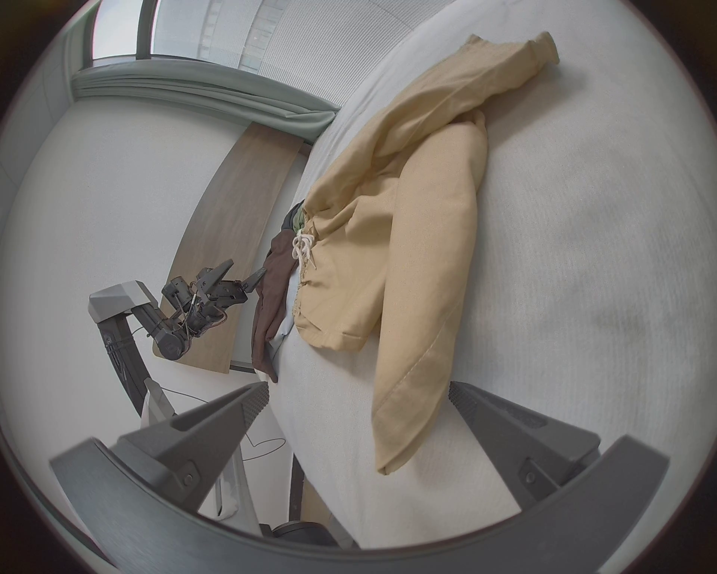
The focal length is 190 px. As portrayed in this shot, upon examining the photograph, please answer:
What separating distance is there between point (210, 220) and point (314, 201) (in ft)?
2.84

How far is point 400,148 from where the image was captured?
161 mm

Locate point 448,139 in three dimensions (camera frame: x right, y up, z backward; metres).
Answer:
(0.064, 0.105, -0.109)

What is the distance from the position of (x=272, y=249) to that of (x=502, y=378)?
0.63 meters

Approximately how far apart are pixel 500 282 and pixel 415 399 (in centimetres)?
7.8

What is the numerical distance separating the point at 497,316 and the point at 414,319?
0.05 metres

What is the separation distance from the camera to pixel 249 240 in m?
0.89

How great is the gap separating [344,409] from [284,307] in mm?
303

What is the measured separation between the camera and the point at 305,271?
13.77 inches

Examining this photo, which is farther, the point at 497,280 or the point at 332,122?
the point at 332,122

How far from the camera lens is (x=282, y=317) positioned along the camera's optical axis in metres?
0.42

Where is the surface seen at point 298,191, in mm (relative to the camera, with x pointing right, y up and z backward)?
(-292, 473, -873)

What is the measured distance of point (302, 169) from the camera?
1114 mm

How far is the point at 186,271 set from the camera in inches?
28.55

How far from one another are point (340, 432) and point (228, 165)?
131.1 centimetres

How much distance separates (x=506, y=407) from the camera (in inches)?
2.14

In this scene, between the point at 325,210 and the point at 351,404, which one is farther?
the point at 325,210

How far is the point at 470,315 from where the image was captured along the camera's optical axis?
0.343 ft

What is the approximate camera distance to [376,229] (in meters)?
0.18

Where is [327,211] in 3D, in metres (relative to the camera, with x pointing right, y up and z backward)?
(-0.049, 0.123, -0.301)

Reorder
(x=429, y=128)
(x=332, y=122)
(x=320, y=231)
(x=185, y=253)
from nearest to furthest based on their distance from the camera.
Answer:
(x=429, y=128) < (x=320, y=231) < (x=185, y=253) < (x=332, y=122)

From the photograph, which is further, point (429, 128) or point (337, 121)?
point (337, 121)

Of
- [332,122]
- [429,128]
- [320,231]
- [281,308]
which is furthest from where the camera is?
[332,122]
